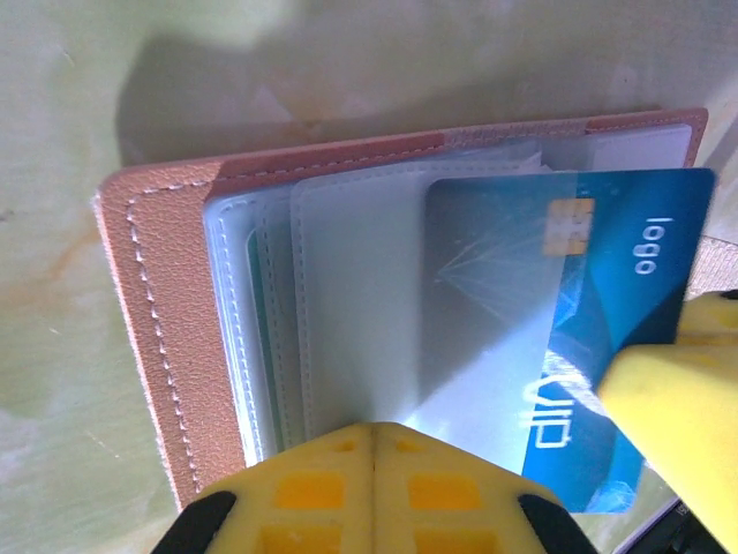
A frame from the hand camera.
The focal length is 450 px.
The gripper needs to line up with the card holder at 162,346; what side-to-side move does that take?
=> Should be 0.032 metres to the left.
